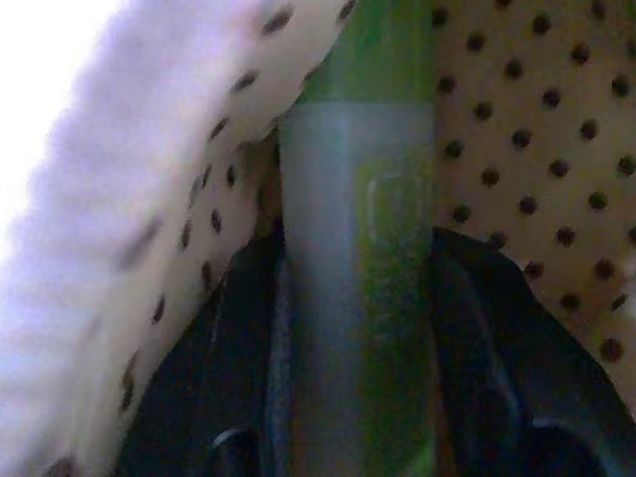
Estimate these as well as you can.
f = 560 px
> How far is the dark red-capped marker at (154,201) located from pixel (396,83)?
There isn't a dark red-capped marker in this view.
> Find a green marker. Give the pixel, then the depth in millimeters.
(370,189), 82 mm
